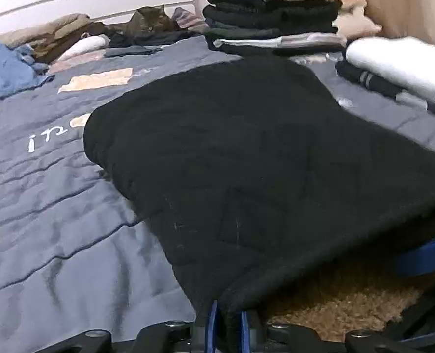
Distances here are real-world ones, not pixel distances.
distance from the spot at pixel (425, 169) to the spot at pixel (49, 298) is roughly 269mm
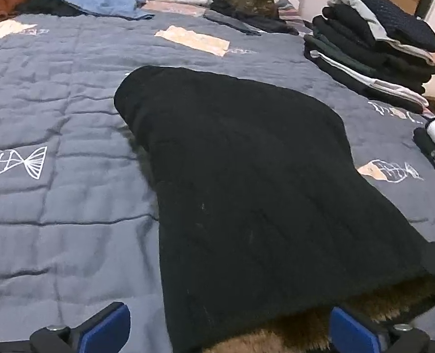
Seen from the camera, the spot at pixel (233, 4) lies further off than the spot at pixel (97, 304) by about 1282mm.
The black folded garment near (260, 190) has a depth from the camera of 260mm.
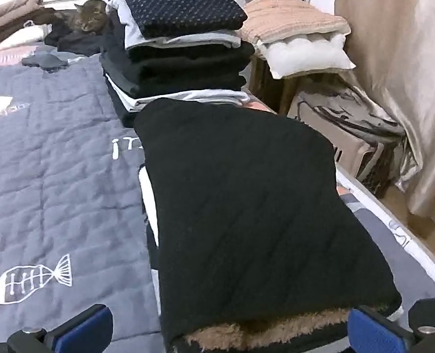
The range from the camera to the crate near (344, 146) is 1230mm.
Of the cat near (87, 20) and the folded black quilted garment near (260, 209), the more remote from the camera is the cat.
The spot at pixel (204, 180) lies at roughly 402mm from the camera.
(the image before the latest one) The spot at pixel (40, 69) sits 564mm from the camera.
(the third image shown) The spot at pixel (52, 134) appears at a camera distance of 674mm.
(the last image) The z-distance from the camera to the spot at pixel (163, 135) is 481mm.
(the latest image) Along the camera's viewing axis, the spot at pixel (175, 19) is 681mm out.
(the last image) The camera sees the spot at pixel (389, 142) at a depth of 1155mm.
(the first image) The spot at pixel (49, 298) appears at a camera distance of 240mm.
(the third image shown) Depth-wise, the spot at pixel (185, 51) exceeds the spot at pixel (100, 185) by 194mm.
